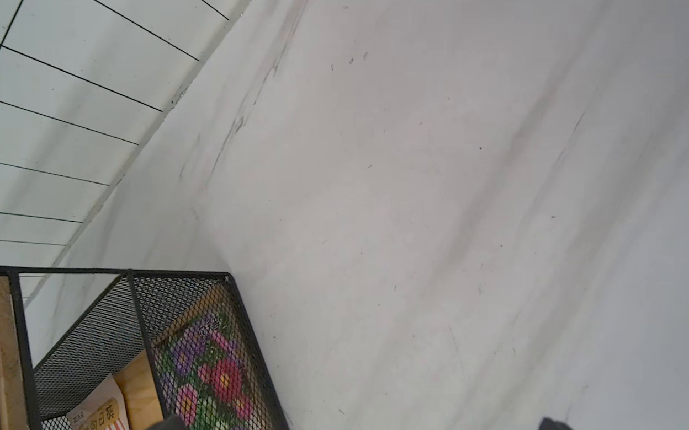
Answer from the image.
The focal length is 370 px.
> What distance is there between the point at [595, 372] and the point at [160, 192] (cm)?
My estimate is 42.6 cm.
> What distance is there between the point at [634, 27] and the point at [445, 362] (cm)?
My estimate is 21.5 cm.
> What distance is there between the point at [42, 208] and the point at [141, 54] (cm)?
My estimate is 26.1 cm.
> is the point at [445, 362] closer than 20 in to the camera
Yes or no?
Yes
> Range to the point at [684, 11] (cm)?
It's about 19.5 cm away.
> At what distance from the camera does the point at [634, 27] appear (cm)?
Depth: 20.6 cm.
